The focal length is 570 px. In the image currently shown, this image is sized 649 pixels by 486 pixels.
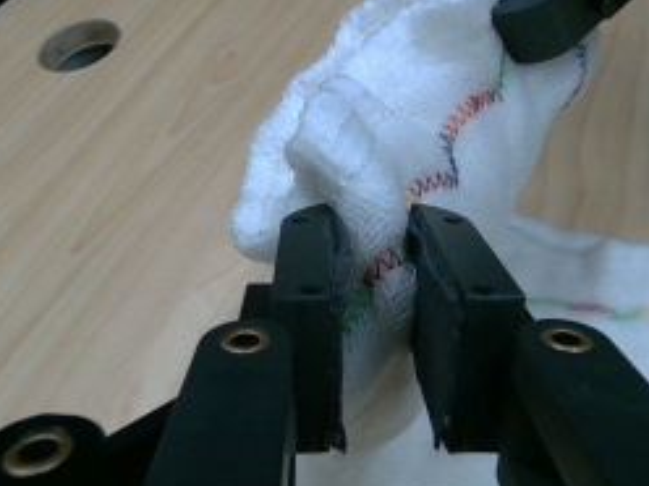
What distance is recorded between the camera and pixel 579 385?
2.39 inches

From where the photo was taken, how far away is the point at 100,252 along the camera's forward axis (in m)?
0.240

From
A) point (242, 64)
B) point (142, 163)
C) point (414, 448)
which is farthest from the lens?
point (242, 64)

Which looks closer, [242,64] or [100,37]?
[242,64]

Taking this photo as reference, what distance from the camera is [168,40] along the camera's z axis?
0.327m

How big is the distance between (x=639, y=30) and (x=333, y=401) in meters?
0.287

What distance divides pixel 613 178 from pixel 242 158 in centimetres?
15.9

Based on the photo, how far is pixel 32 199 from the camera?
26.5cm

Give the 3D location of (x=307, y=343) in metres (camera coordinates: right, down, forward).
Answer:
(-0.002, 0.013, 0.074)

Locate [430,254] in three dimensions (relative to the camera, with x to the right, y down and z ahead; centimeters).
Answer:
(1.7, 0.2, 8.9)

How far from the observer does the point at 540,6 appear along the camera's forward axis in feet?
0.395

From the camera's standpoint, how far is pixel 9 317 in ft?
0.745

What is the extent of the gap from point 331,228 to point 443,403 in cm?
3.2

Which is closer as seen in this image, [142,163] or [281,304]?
[281,304]

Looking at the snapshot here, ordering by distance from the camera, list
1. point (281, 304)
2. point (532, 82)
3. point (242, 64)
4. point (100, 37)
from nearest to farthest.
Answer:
point (281, 304) → point (532, 82) → point (242, 64) → point (100, 37)

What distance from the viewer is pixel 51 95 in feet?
1.020

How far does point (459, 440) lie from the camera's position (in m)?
0.080

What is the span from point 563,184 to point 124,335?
7.26 inches

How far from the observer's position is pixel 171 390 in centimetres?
19.9

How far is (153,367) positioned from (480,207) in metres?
0.137

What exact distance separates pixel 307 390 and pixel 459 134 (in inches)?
2.76

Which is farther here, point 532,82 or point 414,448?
point 414,448

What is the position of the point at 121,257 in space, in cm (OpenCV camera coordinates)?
(-8.5, 0.6, 23.8)
